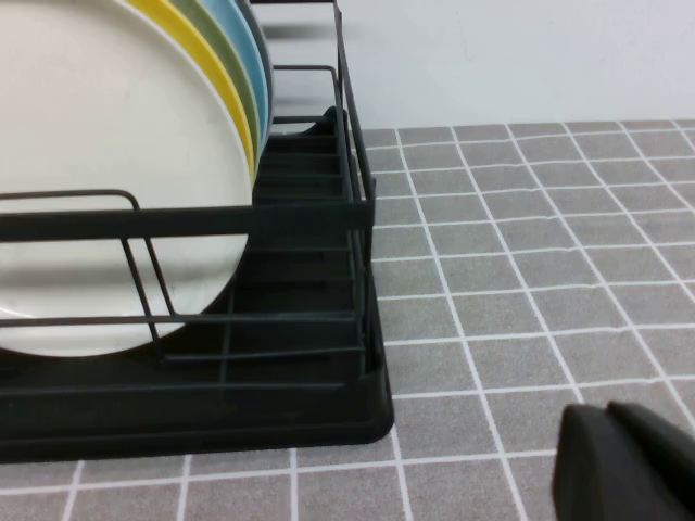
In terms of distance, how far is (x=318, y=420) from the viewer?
317 mm

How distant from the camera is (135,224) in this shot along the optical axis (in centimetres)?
24.8

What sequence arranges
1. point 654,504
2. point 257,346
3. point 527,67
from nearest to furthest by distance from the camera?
point 654,504 < point 257,346 < point 527,67

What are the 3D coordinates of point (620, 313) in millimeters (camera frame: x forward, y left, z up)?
(403, -167, -23)

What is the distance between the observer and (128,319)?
29.7 cm

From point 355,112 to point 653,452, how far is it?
0.804 ft

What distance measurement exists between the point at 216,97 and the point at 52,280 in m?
0.122

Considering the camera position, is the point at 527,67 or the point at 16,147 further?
the point at 527,67

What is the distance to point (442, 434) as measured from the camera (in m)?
0.331

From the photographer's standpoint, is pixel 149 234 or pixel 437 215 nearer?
pixel 149 234

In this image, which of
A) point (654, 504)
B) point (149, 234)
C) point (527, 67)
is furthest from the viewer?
point (527, 67)

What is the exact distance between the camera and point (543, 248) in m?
0.454

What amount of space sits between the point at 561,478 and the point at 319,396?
0.209m

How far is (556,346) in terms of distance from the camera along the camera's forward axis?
0.380 meters

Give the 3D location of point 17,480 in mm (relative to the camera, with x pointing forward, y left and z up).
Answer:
(306, 151, -95)

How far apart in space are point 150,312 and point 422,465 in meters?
0.147

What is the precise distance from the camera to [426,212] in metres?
0.488

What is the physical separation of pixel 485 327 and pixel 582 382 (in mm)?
62

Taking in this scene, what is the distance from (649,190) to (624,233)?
0.070 metres

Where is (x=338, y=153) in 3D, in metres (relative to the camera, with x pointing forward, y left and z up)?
(0.516, 0.006, 0.095)

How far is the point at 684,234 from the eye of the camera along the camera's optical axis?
46.6 cm

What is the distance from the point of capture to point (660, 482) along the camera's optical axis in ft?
0.293
